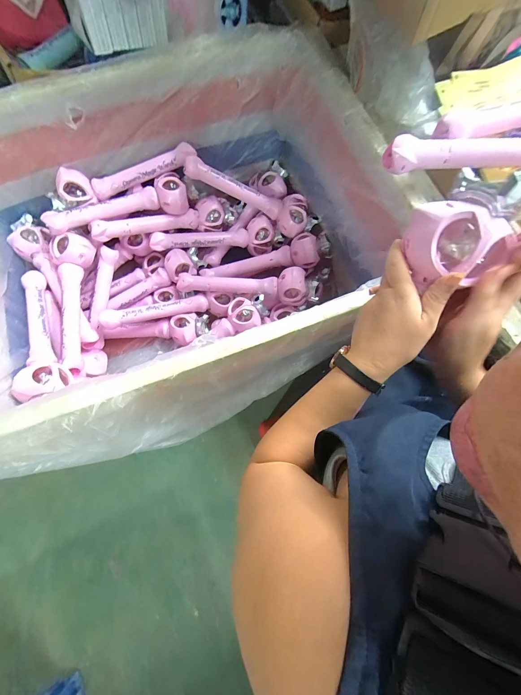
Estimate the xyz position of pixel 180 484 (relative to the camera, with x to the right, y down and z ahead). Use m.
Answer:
(-0.278, 0.477, 0.993)

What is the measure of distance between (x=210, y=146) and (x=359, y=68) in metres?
0.373

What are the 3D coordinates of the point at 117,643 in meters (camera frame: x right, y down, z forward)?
(-0.431, 0.892, 0.858)

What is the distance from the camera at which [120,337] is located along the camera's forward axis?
30.91 inches

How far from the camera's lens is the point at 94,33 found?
50.4 centimetres

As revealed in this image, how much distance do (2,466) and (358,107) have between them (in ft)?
2.670

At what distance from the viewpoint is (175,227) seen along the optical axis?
760 mm

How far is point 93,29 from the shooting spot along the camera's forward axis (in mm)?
498

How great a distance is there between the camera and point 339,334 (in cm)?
52.9

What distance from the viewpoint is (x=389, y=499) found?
0.150 metres

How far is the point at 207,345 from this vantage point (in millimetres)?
397

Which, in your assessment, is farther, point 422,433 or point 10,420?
point 10,420

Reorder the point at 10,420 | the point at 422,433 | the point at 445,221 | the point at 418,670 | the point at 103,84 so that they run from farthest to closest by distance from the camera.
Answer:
1. the point at 103,84
2. the point at 10,420
3. the point at 445,221
4. the point at 422,433
5. the point at 418,670

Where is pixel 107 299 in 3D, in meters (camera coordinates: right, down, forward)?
(-0.397, -0.125, 0.740)

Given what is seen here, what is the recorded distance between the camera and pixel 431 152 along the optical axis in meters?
0.425

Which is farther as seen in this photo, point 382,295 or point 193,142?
point 193,142

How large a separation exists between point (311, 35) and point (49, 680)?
1750 millimetres

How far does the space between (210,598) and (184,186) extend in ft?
3.935

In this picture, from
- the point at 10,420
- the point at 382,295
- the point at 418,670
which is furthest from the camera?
the point at 10,420

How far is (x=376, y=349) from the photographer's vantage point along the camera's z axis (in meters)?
0.288

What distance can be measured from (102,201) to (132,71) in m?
0.267

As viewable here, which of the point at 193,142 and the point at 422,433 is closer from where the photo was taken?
the point at 422,433

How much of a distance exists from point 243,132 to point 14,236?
61.5 cm
